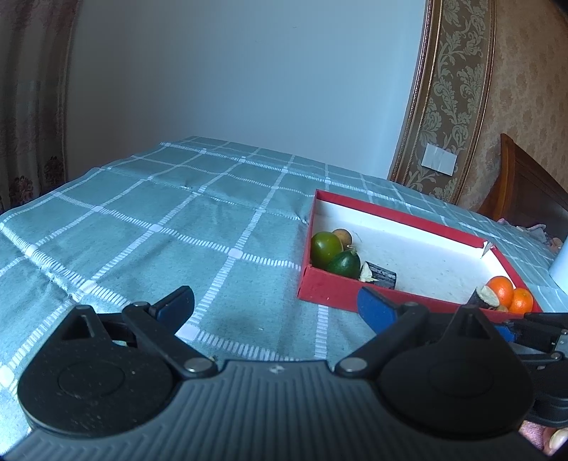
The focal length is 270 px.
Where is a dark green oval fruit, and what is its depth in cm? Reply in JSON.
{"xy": [346, 265], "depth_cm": 20.6}
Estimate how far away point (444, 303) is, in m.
0.174
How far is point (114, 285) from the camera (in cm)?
16.9
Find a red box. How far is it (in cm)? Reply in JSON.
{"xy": [320, 287], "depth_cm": 19.4}
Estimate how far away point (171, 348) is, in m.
0.067
